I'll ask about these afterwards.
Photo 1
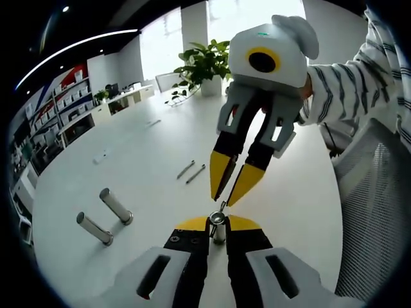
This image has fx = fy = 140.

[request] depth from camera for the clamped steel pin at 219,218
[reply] Approx. 11 cm.
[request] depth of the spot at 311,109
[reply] Approx. 16 cm.
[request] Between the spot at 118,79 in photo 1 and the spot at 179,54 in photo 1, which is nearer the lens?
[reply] The spot at 179,54 in photo 1.
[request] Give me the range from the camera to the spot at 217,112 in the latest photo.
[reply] Approx. 50 cm.
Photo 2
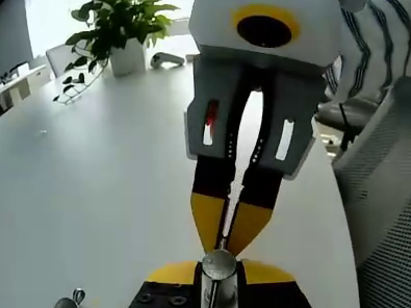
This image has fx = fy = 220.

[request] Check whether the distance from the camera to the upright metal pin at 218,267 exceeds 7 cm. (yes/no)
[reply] Yes.
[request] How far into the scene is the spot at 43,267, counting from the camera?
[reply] Approx. 17 cm.
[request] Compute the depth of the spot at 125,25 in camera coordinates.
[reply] Approx. 61 cm.
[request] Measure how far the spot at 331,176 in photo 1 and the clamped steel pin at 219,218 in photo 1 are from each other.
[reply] Approx. 26 cm.
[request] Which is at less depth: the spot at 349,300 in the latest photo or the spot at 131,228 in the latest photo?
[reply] The spot at 349,300 in the latest photo.
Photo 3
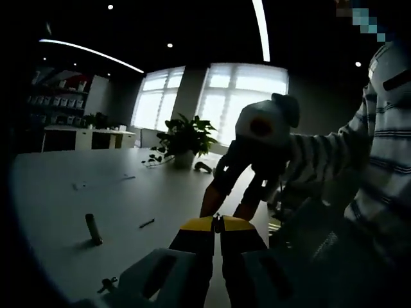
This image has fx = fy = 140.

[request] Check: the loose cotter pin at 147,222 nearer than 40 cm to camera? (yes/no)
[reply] Yes.
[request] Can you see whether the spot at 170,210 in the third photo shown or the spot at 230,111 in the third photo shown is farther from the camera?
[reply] The spot at 230,111 in the third photo shown.
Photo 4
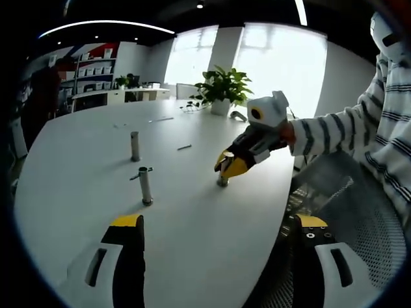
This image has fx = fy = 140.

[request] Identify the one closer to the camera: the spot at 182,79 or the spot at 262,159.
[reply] The spot at 262,159.
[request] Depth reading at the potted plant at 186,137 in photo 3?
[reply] Approx. 88 cm.
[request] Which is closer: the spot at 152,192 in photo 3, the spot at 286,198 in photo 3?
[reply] The spot at 152,192 in photo 3.
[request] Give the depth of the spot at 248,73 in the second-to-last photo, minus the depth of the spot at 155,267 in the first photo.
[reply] 232 cm.
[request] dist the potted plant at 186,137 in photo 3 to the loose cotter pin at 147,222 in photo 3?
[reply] Approx. 66 cm.
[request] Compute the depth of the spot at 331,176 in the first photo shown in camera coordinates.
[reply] Approx. 21 cm.
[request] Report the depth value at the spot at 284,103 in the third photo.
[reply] Approx. 15 cm.
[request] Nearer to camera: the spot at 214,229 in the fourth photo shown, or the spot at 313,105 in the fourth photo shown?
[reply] The spot at 214,229 in the fourth photo shown.
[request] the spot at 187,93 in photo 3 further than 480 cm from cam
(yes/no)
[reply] No.
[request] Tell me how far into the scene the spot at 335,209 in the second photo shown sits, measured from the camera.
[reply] Approx. 21 cm.
